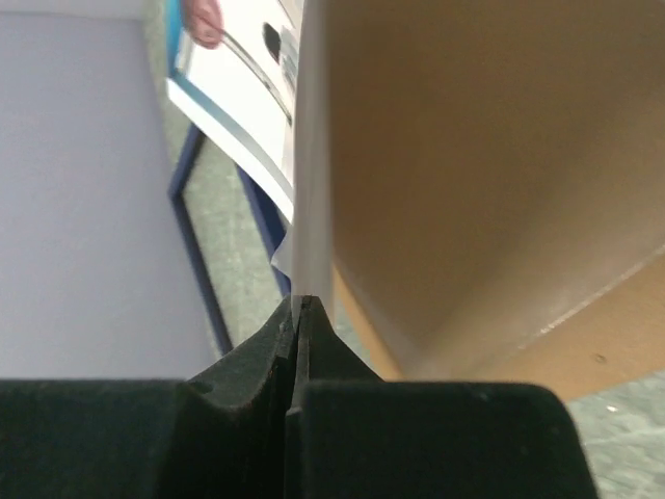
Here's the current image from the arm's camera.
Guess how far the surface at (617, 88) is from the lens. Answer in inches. 7.4
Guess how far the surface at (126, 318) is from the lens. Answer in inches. 30.7
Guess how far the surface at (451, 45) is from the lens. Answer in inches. 9.6
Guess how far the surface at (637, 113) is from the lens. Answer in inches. 7.3
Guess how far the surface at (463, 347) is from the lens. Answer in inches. 11.4
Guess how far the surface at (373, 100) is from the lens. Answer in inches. 11.4
